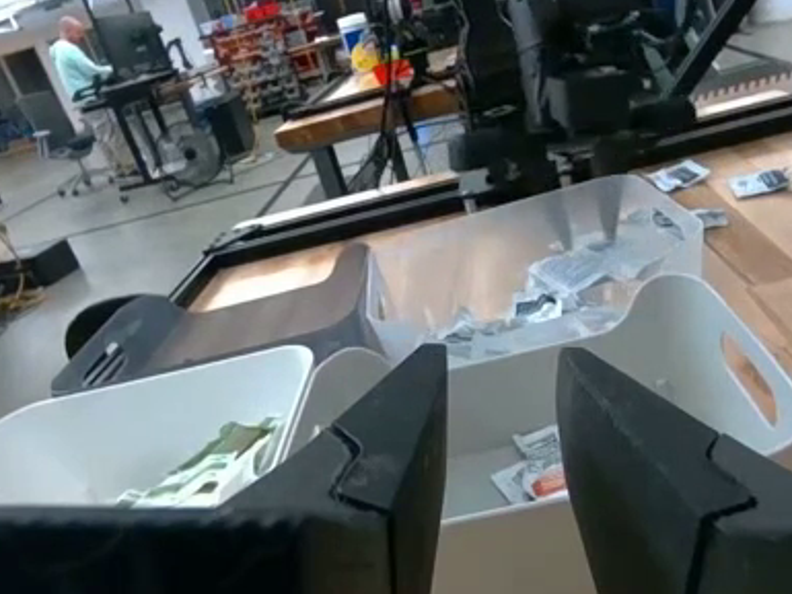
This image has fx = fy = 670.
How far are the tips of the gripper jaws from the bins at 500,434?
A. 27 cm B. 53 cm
A
